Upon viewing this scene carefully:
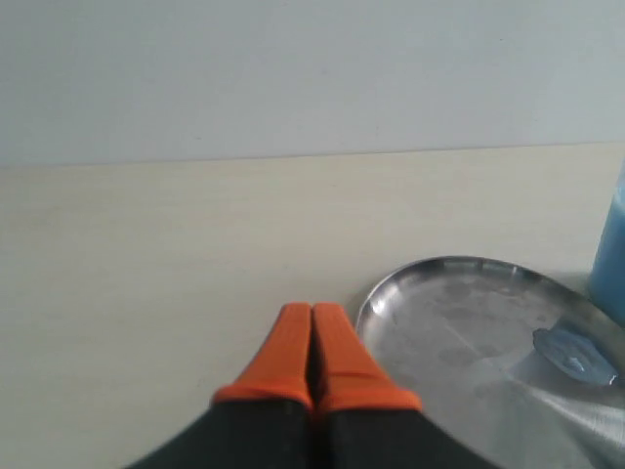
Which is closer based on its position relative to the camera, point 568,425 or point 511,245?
point 568,425

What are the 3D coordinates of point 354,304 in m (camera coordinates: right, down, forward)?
(0.043, 0.089, 0.464)

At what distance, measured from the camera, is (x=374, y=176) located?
0.647 meters

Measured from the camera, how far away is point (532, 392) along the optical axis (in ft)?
1.281

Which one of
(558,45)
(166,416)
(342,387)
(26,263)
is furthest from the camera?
(558,45)

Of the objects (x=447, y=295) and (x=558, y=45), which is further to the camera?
(x=558, y=45)

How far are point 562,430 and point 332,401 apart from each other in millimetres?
369

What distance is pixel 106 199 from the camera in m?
0.576

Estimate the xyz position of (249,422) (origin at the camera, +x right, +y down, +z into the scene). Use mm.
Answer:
(-9, 30, 68)

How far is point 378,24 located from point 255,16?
0.149 metres

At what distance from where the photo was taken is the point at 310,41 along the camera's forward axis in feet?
1.921

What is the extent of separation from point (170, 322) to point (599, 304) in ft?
1.343

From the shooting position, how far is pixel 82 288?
46.2cm

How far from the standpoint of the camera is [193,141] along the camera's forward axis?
64.1 cm

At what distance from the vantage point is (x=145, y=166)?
638 millimetres

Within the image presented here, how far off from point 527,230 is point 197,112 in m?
0.429

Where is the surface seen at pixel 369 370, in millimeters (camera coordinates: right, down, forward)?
(10, 28, 85)

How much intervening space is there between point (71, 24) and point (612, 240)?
59.9 cm

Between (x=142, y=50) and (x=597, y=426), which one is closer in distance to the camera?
(x=597, y=426)

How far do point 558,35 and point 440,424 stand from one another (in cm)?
52.0

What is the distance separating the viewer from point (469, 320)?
1.461ft

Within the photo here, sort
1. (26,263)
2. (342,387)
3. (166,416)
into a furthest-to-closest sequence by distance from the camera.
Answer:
(26,263), (166,416), (342,387)

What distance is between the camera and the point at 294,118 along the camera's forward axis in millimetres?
645
